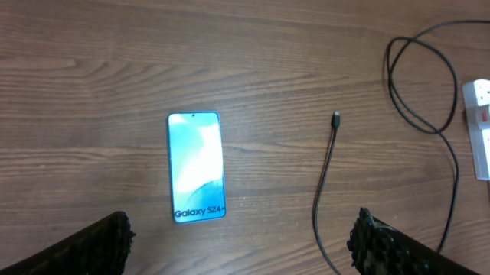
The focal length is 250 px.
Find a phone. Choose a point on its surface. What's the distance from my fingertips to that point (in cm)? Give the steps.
Where the fingertips would meet: pixel (243, 225), depth ≈ 9.5 cm
Phone: pixel (193, 127), depth ≈ 36.6 cm
Forward = object depth - fingertip depth = 36.6 - 9.5 = 27.1 cm
Right of the fingertips ≈ -7.6 cm
Down from the fingertips ≈ -5.0 cm
Total distance = √(forward² + right² + down²) = √(27.1² + (-7.6)² + (-5.0)²) = 28.6 cm
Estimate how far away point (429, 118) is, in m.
0.50
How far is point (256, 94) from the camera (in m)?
0.41
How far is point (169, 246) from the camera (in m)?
0.35
